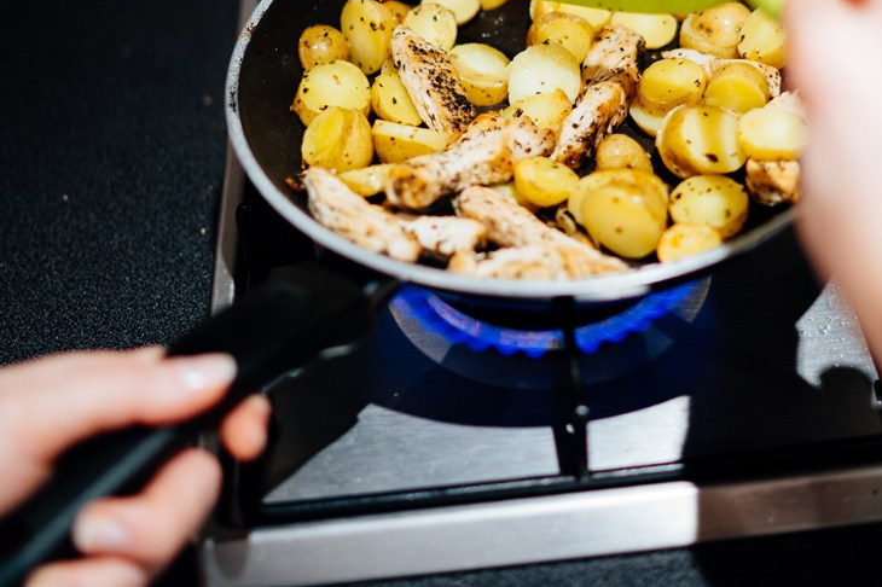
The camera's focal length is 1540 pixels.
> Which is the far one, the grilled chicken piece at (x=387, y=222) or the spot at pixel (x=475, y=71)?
The spot at pixel (x=475, y=71) sits farther back.
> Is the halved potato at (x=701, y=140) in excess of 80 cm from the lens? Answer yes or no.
No
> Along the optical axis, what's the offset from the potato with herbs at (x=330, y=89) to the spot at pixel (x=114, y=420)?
-16.0 cm.
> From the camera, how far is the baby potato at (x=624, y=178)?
Around 62.1 cm.
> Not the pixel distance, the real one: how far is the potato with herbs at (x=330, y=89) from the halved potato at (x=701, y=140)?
Roughly 16.1 cm in a straight line.
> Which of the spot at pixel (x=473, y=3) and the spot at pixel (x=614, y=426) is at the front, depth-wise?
The spot at pixel (x=614, y=426) is nearer.
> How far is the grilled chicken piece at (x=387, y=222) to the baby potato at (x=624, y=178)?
Estimated: 9.6 cm.
